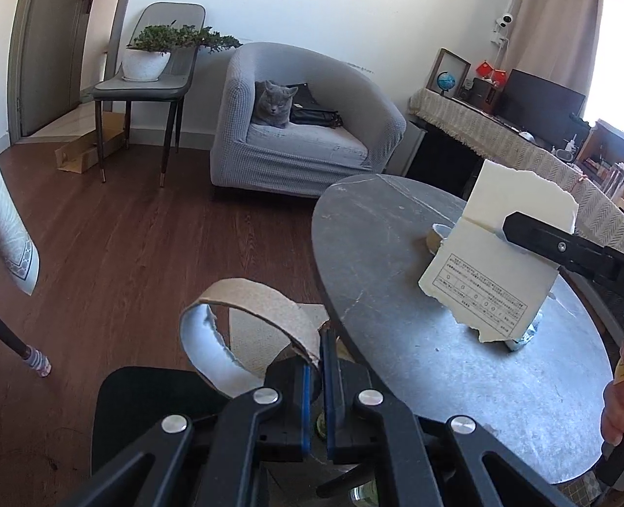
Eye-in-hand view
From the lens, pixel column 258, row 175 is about 1.094 metres away.
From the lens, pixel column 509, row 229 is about 0.147 metres away.
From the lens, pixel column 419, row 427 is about 0.063 metres away.
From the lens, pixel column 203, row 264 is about 0.915 metres away.
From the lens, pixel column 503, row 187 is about 0.162 metres away.
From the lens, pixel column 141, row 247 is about 0.883 metres away.
